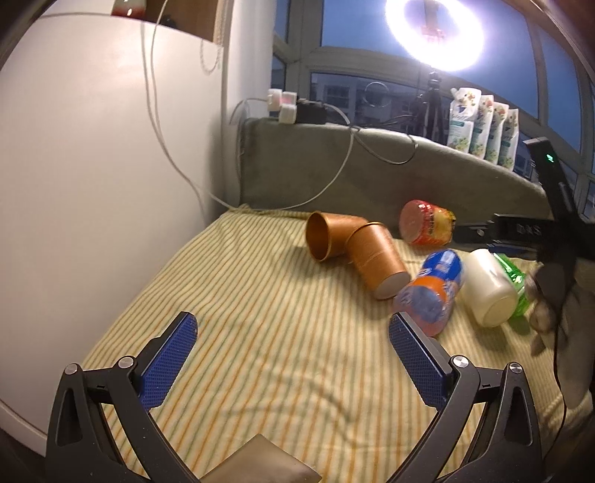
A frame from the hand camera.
Point to a striped cloth. (Use 'not visible' if it's out of view.)
(260,334)

Can you tell if pixel (343,300) is more than 13 centimetres away from the camera?
Yes

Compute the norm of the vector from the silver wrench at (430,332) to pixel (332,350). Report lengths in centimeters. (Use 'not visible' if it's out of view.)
not visible

how far away is pixel (256,126) from the camera in this shot
Report lengths in centimeters.
The depth is 43.1 centimetres.

